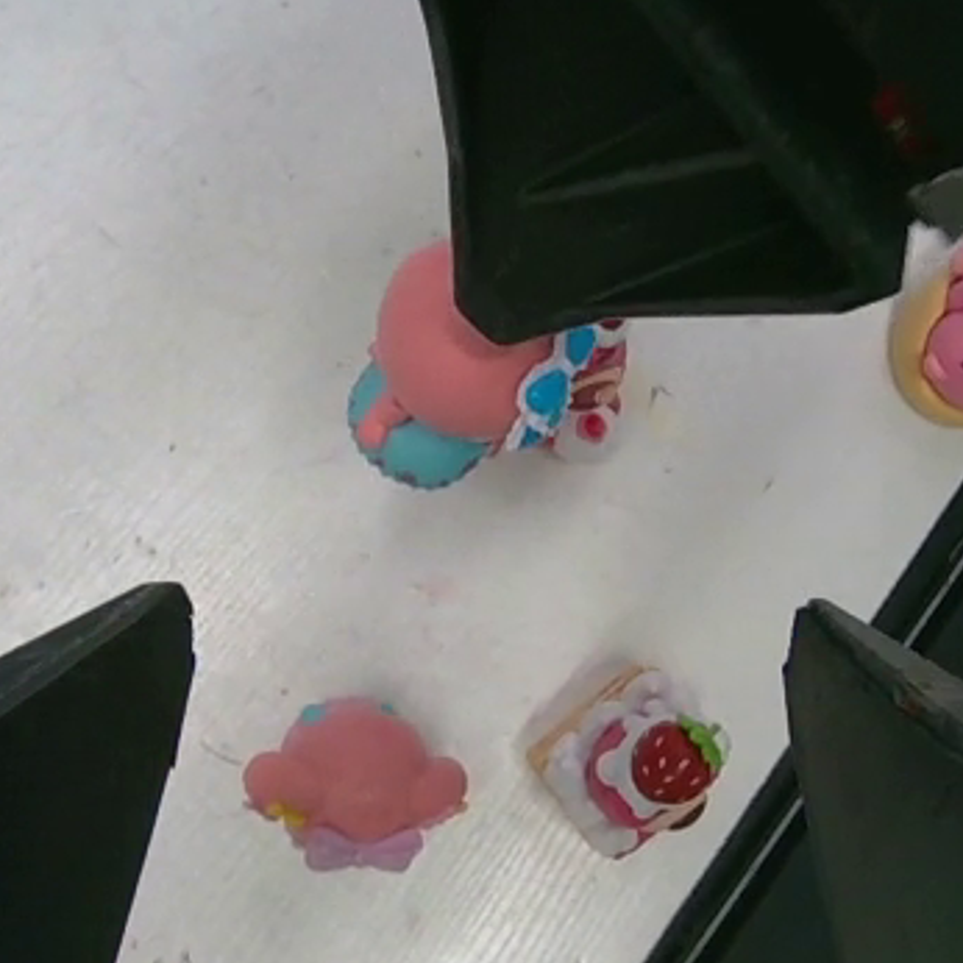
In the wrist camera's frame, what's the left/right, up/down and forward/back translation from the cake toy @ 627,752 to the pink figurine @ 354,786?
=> left: 71 mm / down: 5 mm / back: 14 mm
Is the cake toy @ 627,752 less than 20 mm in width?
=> no
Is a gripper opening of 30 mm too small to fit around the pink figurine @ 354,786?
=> yes
